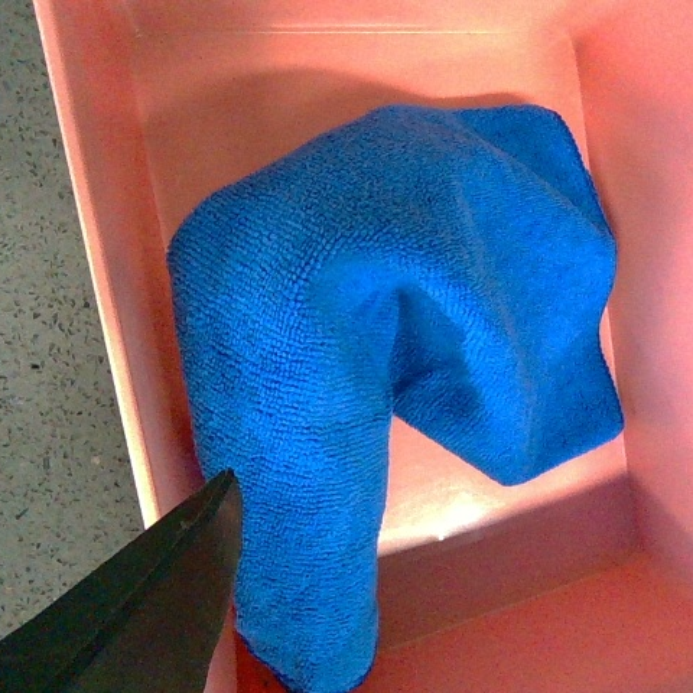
The towel at (380, 332) is at a depth of 0.198 m.
Lining my fingers up with the bin at (682, 260) takes a sideways move of 0.106 m right.
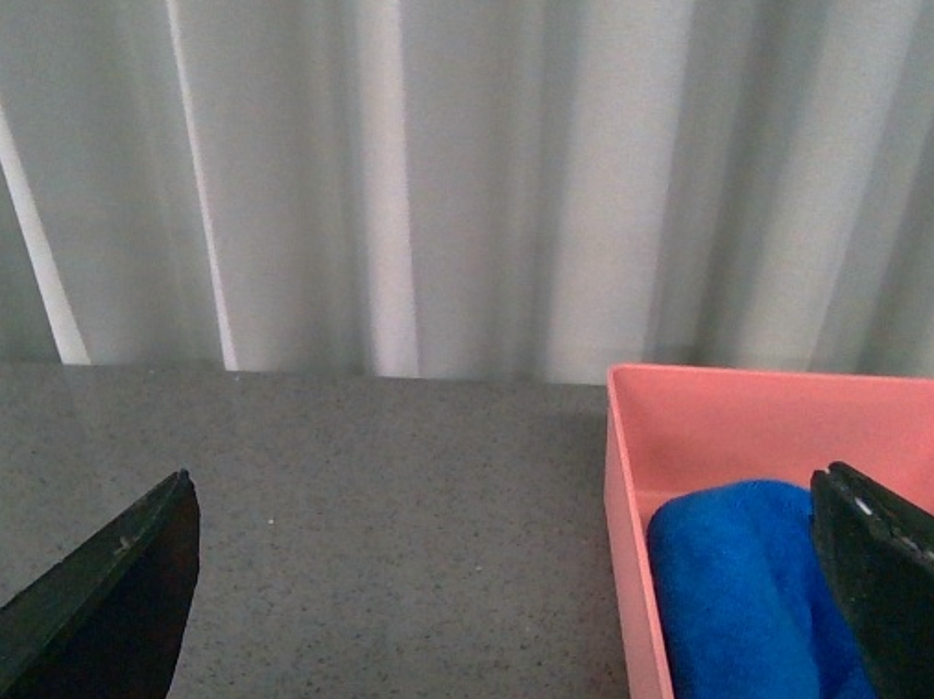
The towel at (742, 618) is at a depth of 0.332 m.
Lining my fingers up with the towel at (742, 618) takes a sideways move of 0.135 m right.
